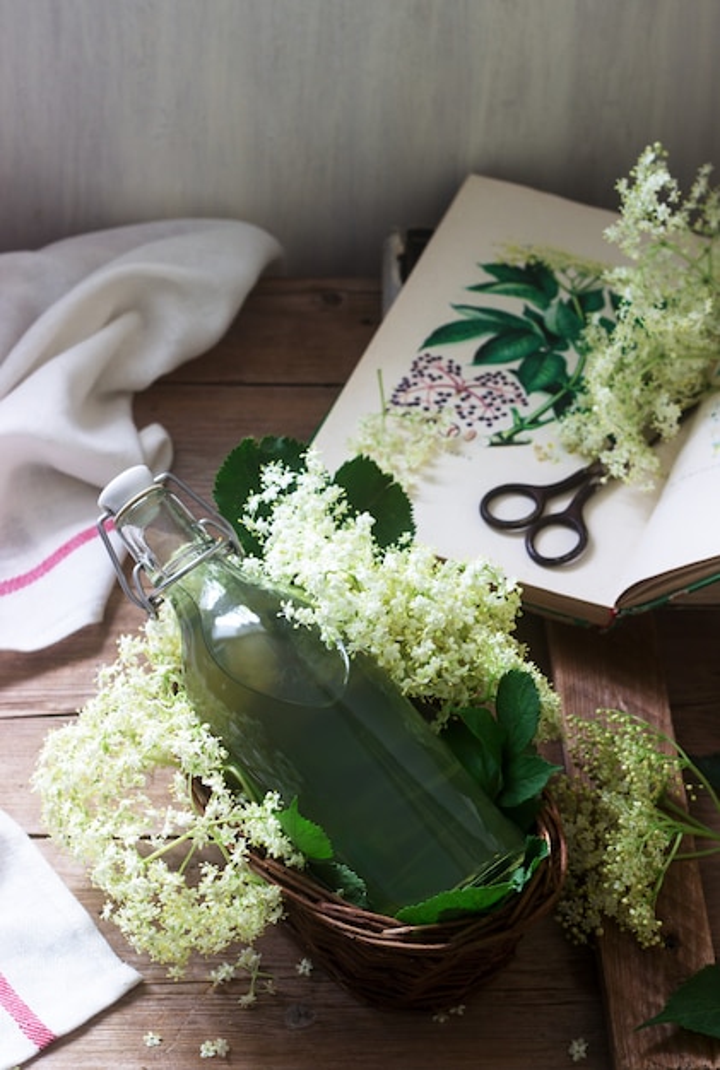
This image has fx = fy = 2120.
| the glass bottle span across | 84 millimetres. |
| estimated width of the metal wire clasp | 45 millimetres. |
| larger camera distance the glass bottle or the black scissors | The black scissors. |
